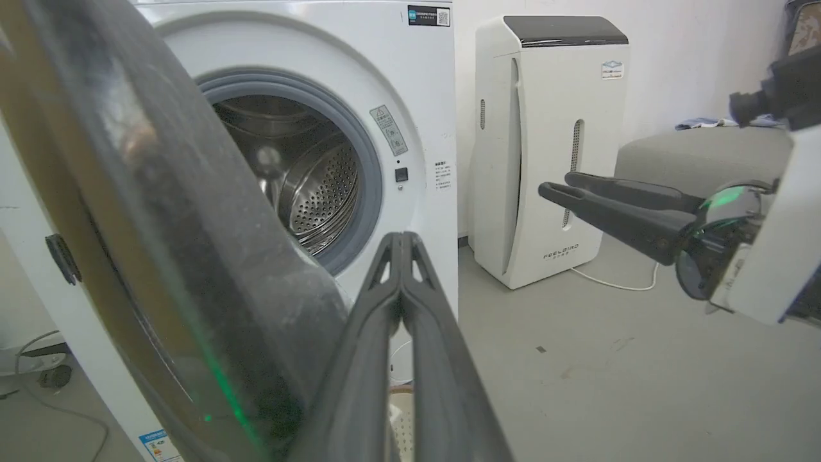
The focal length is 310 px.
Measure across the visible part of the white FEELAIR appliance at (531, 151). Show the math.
True span ≈ 41.6 cm
Opposite edges: (474, 149), (616, 154)
Apparent span = sqrt((616 - 474)^2 + (154 - 149)^2) = 142 px
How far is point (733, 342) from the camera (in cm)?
71.8
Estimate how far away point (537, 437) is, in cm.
57.3
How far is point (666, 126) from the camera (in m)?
1.372
